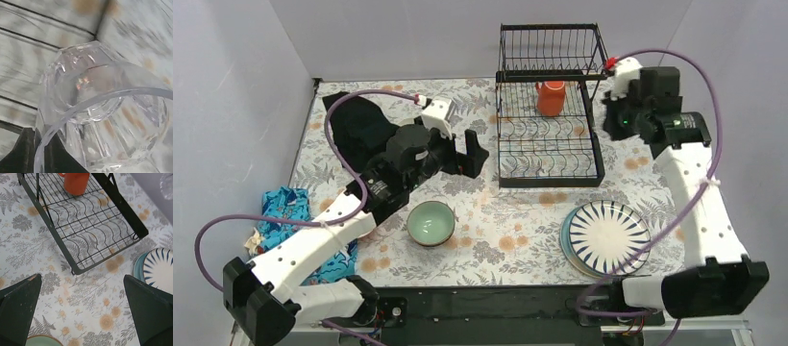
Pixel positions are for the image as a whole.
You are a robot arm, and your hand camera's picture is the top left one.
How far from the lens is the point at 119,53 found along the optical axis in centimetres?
43.3

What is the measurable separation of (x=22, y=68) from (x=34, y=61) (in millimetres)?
20

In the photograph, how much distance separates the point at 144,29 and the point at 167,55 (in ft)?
0.18

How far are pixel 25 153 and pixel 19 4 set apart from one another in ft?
1.12

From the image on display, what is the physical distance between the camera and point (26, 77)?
39.8 centimetres

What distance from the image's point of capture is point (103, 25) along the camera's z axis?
428mm

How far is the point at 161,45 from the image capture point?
0.45m

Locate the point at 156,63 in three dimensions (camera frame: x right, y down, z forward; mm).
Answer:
(106, -35, 445)

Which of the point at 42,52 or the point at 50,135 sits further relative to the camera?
the point at 42,52

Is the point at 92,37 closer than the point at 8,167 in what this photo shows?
No

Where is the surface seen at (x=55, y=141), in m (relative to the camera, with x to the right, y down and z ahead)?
(-0.013, 0.024, 0.117)

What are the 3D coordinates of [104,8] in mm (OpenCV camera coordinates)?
(26, -117, 430)

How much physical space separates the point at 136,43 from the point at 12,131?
0.753 ft

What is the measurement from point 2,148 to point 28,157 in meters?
0.31

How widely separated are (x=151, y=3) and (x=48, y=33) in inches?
6.57

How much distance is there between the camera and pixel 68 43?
0.41 m

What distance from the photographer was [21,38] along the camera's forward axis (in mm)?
399

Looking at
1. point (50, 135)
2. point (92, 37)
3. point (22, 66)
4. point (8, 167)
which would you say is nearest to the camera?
point (8, 167)

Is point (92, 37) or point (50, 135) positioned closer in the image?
point (50, 135)

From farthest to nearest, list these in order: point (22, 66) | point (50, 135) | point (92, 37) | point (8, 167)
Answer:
point (92, 37)
point (22, 66)
point (50, 135)
point (8, 167)

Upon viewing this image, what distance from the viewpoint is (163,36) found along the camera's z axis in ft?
1.48

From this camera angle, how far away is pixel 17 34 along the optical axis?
398 millimetres

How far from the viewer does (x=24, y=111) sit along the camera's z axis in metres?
0.40
